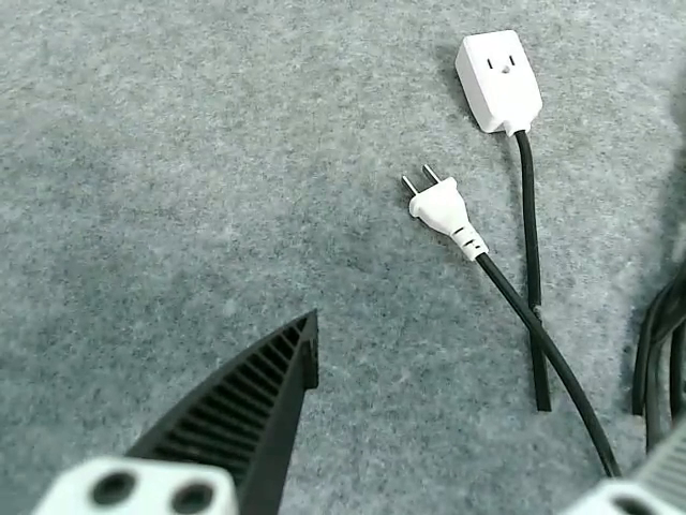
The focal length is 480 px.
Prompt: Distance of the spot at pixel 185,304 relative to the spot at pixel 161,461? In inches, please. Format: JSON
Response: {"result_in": 5.4}

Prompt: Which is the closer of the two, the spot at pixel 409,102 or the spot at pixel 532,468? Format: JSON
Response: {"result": "spot at pixel 532,468"}

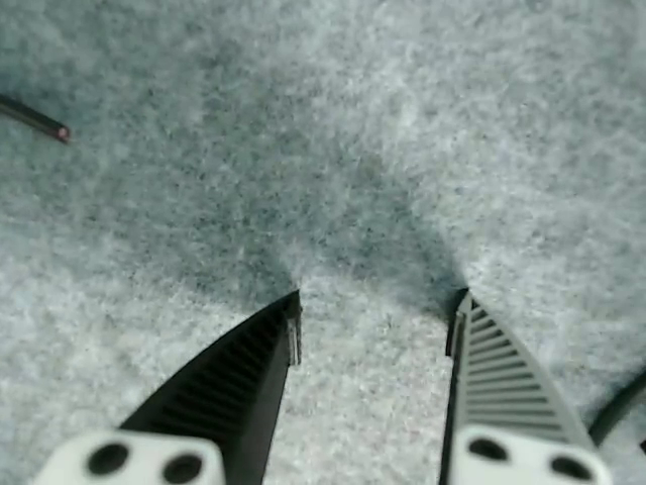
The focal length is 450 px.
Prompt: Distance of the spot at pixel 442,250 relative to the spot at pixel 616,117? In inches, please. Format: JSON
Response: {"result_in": 1.9}

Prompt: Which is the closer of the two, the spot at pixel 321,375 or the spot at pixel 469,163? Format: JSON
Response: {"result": "spot at pixel 469,163"}

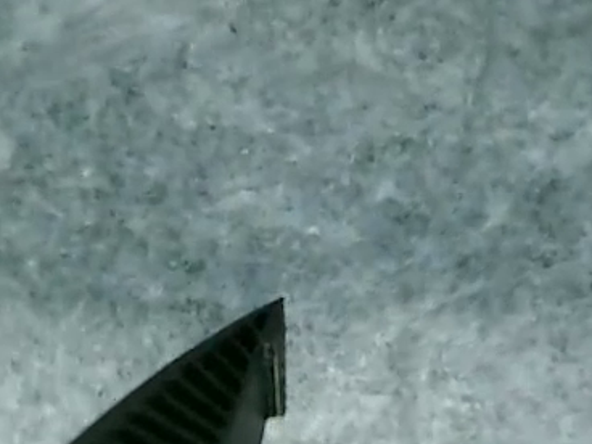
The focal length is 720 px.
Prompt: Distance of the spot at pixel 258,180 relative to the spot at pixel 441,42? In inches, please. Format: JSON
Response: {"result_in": 1.4}

